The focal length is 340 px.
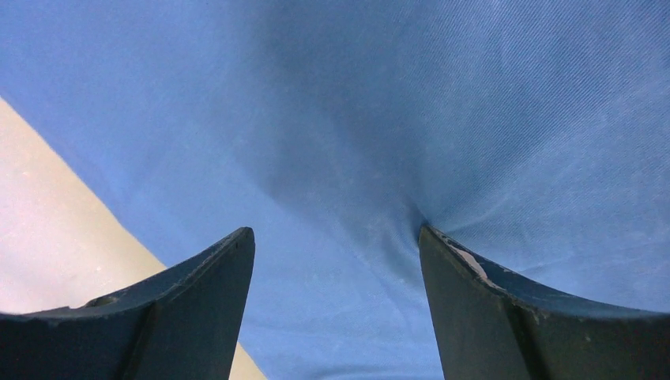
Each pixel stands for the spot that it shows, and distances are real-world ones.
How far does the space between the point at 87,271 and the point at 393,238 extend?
0.25 m

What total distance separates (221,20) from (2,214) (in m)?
0.24

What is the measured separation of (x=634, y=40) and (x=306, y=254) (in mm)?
149

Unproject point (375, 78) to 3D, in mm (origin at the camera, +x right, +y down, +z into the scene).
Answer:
(11, -36, 109)

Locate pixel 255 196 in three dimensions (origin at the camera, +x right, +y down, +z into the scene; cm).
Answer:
(-4.1, 0.3, 16.6)

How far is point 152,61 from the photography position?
5.44 inches

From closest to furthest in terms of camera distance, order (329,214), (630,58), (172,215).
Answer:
(630,58) → (329,214) → (172,215)

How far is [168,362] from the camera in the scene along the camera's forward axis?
74 millimetres

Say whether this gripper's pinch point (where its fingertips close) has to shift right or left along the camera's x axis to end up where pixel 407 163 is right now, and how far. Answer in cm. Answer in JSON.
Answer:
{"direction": "right", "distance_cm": 2.6}

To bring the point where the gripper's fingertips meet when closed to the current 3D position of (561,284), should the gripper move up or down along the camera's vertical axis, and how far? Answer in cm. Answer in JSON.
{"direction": "down", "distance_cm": 1.8}

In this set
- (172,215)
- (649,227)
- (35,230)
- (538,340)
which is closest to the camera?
(538,340)

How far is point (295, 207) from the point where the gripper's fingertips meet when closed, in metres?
0.02

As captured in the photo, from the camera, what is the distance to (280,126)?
5.30 inches

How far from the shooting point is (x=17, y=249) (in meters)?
0.24

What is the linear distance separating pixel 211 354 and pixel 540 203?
114 millimetres

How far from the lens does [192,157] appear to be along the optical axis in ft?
0.54

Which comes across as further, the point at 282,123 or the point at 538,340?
the point at 282,123

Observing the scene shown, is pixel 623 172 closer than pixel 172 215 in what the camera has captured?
Yes

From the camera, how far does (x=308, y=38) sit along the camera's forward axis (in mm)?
109

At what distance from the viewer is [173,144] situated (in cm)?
16.4

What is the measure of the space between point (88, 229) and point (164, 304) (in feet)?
0.80

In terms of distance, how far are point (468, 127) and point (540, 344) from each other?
0.223 ft

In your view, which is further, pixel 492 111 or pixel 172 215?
pixel 172 215

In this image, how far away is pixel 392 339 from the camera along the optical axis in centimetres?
20.0

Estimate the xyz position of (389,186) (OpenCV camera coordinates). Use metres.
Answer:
(0.019, -0.002, 0.133)

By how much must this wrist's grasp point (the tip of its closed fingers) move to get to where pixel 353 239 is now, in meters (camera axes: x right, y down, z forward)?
(0.008, 0.004, 0.010)

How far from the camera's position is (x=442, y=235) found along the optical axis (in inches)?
5.02
